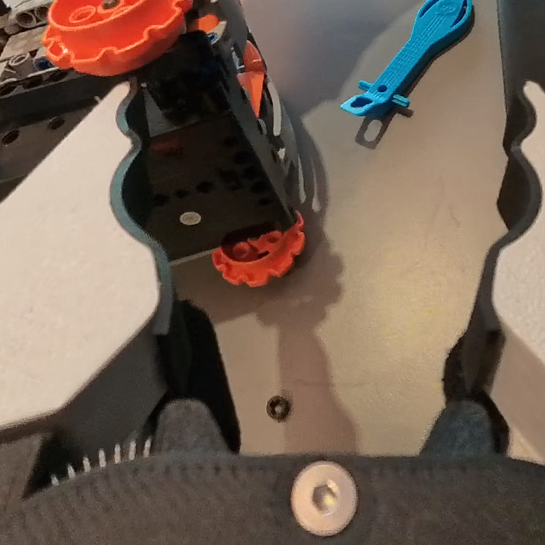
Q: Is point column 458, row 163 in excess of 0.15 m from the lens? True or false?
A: true
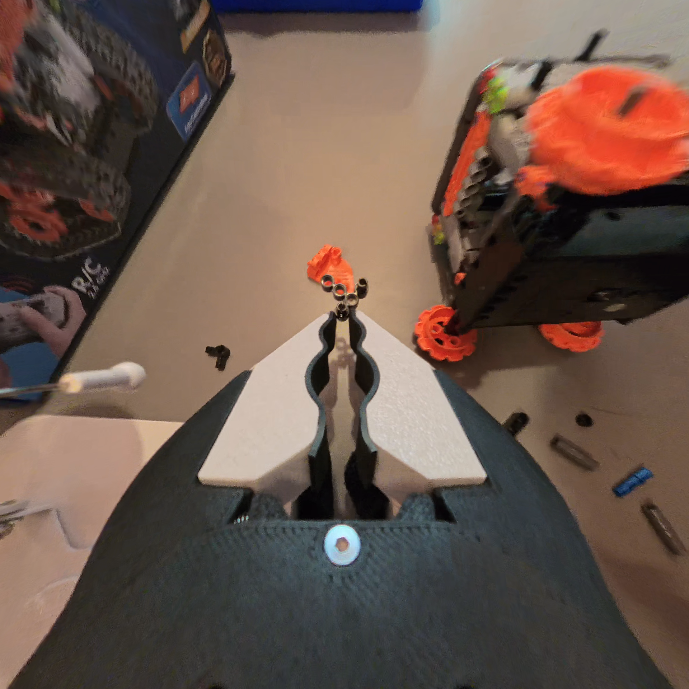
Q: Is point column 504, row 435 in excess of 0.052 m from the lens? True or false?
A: true
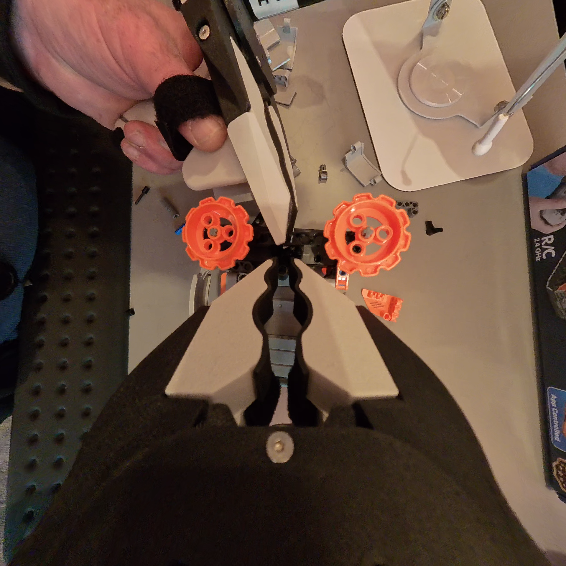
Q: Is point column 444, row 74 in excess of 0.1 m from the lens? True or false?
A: true
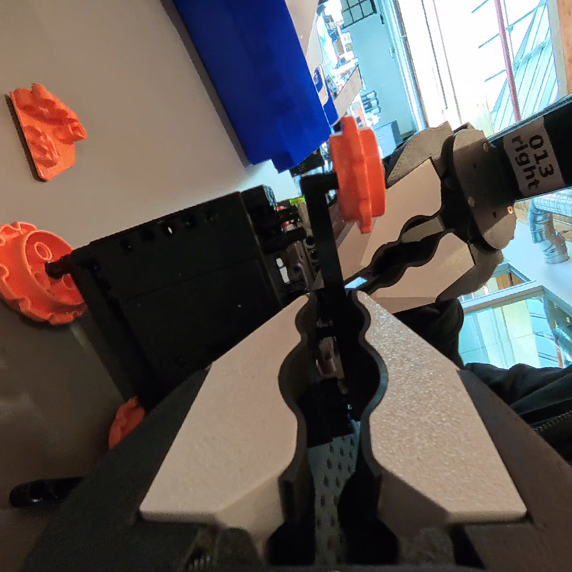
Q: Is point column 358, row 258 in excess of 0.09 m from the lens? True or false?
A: true
